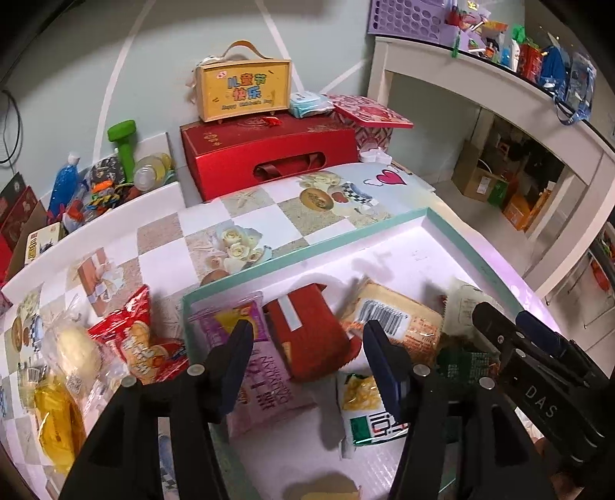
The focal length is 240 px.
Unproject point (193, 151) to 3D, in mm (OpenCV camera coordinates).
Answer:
(-186, -186, 326)

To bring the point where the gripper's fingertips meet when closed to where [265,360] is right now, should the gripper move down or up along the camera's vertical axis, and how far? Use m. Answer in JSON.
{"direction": "down", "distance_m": 0.028}

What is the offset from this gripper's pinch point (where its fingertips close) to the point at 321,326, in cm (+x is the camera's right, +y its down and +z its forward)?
(1.0, 0.7, 2.7)

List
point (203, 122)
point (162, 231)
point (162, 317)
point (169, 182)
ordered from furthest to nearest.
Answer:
point (203, 122)
point (169, 182)
point (162, 231)
point (162, 317)

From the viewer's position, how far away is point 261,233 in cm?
26.4

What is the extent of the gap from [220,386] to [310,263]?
0.165 m

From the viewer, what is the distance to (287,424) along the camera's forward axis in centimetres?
14.4

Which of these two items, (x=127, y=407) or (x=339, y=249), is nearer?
(x=127, y=407)

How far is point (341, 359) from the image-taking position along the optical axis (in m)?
0.147

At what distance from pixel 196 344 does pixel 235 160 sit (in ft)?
0.982

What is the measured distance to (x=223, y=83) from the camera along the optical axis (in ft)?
1.154

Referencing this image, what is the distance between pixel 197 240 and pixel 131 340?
14.4 centimetres

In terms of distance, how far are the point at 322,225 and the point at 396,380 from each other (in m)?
0.223

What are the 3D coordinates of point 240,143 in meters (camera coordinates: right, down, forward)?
(-0.109, -0.200, 0.344)

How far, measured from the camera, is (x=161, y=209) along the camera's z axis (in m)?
0.274

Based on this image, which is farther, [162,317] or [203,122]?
[203,122]

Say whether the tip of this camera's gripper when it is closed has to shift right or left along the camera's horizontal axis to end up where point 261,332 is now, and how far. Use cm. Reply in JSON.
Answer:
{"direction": "left", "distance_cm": 3.2}

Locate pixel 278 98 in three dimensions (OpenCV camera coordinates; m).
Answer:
(-0.062, -0.377, 0.439)

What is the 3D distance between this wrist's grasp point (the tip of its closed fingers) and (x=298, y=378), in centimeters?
4.4

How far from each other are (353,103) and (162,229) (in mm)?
534

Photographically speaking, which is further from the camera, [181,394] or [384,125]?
[384,125]

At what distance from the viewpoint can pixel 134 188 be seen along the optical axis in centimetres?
34.8

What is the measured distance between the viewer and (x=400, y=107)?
29.93 inches

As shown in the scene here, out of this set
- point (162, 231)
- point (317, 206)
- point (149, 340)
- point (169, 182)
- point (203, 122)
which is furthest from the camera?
point (203, 122)

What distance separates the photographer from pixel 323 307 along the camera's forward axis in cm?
16.6

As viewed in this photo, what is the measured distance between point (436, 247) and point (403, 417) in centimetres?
24.2

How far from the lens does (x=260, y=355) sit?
0.474 ft
